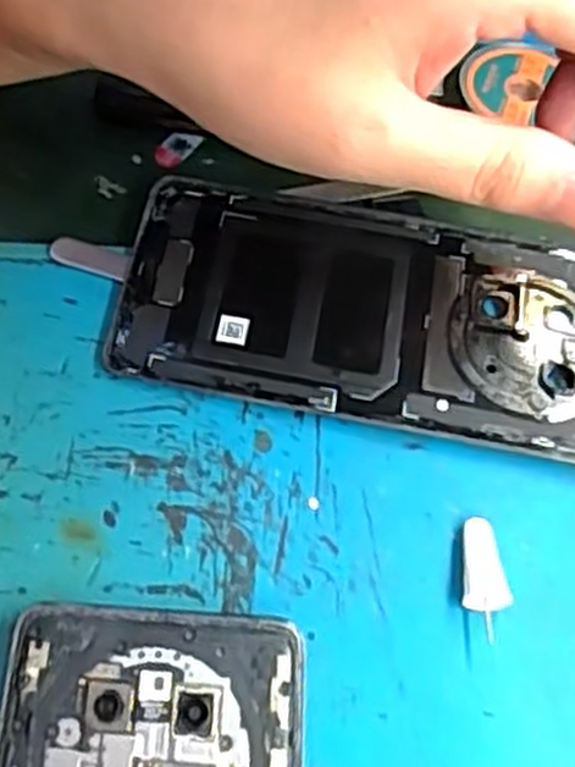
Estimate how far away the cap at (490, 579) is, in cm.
24.1
